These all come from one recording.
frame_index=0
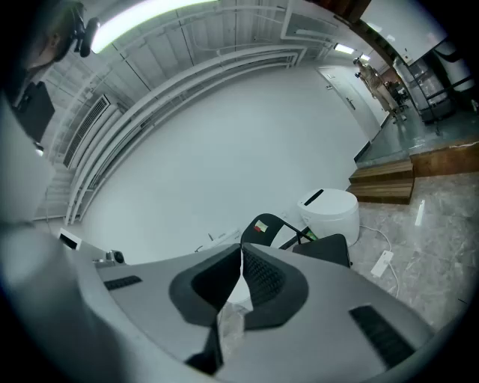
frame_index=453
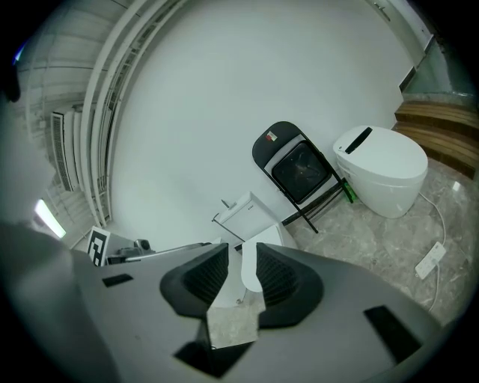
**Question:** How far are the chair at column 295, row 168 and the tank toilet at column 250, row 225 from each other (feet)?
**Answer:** 2.0 ft

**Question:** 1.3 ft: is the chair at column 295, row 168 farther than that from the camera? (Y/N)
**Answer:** Y

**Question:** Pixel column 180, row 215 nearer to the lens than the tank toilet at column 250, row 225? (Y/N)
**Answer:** N

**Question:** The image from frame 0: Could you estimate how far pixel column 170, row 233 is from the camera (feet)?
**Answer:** 4.4 ft

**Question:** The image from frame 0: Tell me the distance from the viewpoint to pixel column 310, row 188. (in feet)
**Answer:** 4.7 ft

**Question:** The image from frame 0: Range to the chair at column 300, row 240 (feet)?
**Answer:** 2.7 ft

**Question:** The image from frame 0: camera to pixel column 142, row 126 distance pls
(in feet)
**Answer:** 4.2 ft

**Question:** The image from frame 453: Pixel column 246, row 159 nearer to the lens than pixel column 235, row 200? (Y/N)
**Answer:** Y

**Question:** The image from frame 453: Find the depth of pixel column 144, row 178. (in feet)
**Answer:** 4.2 ft

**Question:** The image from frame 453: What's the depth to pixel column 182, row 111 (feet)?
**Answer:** 2.9 ft

